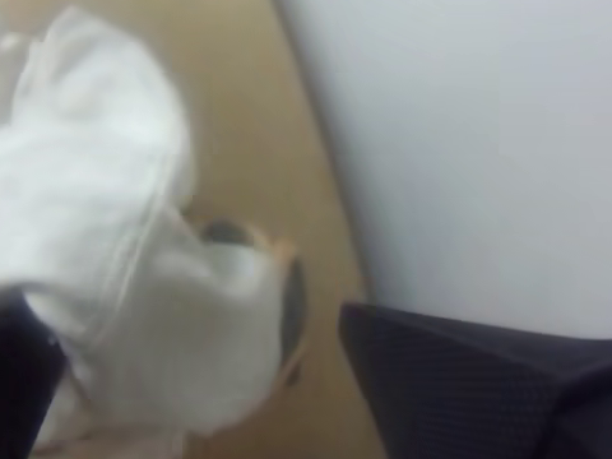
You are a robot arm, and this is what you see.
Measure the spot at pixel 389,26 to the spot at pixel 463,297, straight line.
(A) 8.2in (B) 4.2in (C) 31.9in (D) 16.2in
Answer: D
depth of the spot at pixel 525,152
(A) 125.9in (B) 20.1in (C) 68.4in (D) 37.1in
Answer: B
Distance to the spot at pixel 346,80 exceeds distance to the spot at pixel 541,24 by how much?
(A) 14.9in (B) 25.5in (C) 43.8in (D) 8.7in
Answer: D
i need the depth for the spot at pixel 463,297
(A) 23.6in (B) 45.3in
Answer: A
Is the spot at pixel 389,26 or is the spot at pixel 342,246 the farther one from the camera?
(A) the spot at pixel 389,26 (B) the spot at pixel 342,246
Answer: A
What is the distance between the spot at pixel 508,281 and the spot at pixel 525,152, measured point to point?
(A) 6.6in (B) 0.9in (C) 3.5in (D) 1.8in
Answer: A
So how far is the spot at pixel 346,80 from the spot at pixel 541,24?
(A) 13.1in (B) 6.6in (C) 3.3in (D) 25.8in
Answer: A
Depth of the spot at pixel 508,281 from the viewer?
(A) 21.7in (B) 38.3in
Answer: A
